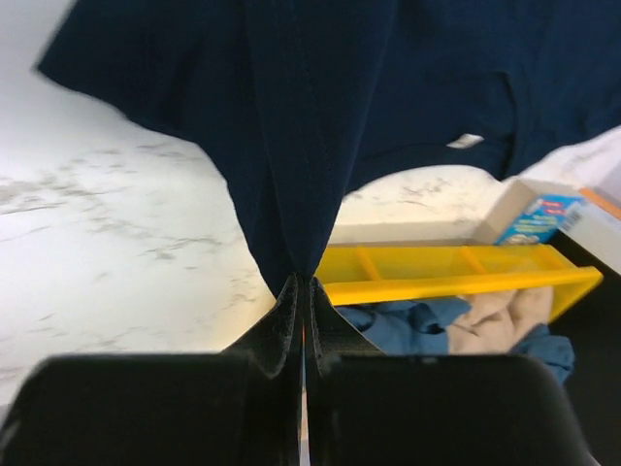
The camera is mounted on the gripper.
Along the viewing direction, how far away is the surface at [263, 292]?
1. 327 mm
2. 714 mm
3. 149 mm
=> 1
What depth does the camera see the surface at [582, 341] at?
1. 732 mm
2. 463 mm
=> 2
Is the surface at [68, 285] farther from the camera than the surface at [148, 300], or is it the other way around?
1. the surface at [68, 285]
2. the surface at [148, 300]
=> 2
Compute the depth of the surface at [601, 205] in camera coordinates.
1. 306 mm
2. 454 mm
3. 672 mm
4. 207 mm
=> 2
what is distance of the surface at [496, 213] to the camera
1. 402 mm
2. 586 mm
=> 1
